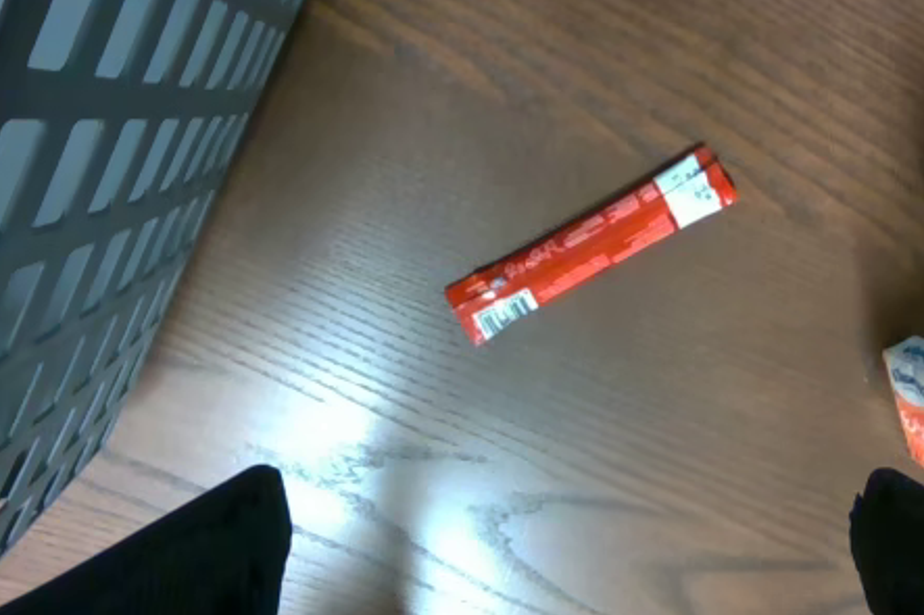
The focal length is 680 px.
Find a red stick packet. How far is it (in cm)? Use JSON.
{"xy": [689, 190], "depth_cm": 35.3}
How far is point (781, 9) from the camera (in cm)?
34.8
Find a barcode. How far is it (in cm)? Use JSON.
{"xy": [516, 305], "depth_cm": 35.2}
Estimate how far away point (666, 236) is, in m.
0.364
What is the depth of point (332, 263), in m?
0.348
